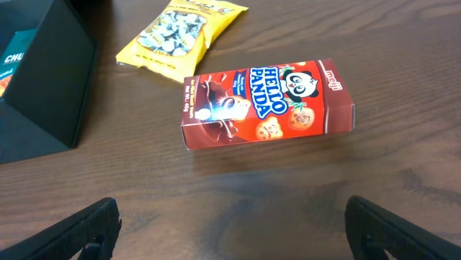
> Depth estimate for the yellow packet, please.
27.9 cm
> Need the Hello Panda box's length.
13.8 cm
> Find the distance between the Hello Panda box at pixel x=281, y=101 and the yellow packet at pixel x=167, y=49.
16.3 cm
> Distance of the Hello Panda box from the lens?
19.1 cm
